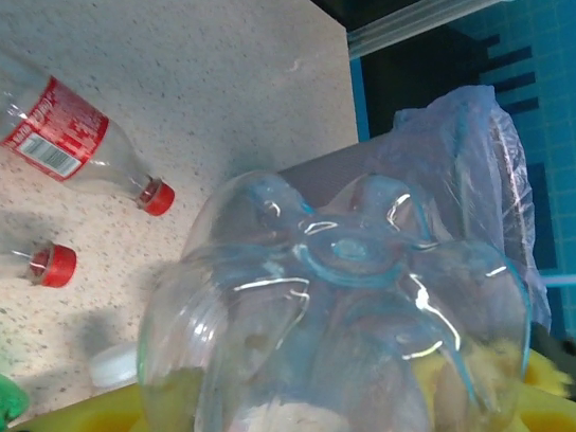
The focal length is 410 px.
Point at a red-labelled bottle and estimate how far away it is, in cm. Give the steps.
Location: (32, 114)
Opposite edges: (42, 172), (85, 102)
Span in the image = sqrt((85 - 42)^2 + (172 - 102)^2) = 82 px
Actual span: about 5.7 cm
Depth = focal length * actual span / span in the image = 410 * 5.7 / 82 = 28.5 cm
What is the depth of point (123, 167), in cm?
32.0
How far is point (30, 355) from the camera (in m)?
0.296
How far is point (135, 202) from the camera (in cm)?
38.1
